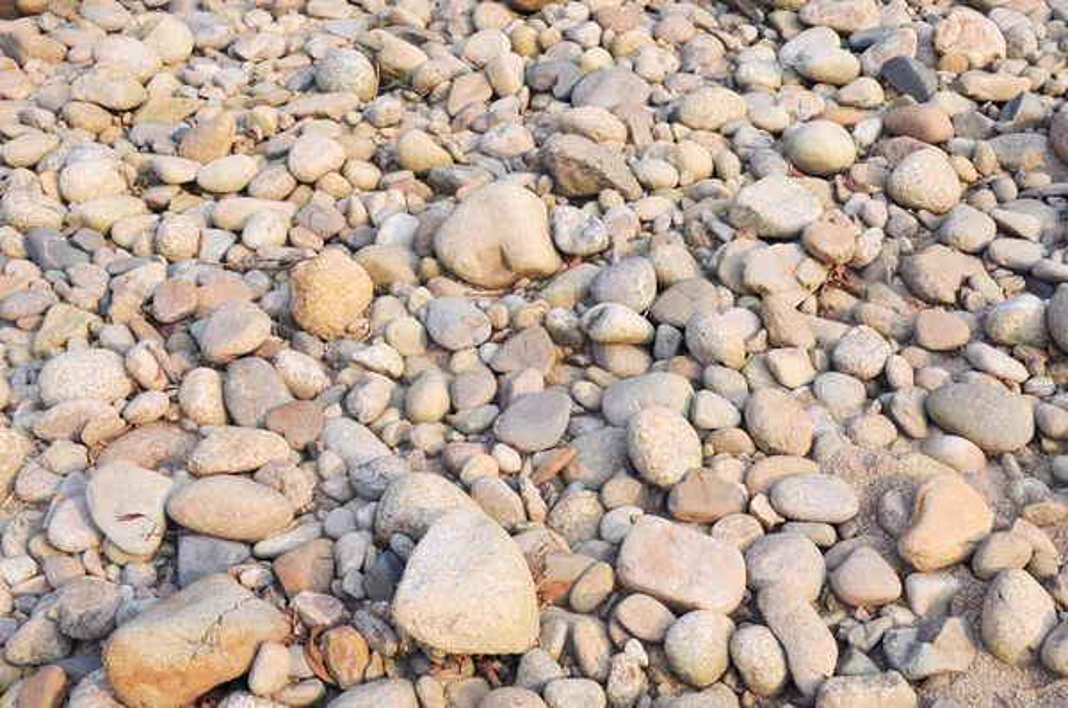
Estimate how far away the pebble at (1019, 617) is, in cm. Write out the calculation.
Endpoints: (1019, 569), (1019, 666)
Physical size ≈ 24.8 cm
Apparent size = 666 - 569 = 97 px
Focal length ≈ 1020 px
Distance from the camera = focal length · physical size / apparent size = 1020 · 24.8 / 97 = 260.8 cm
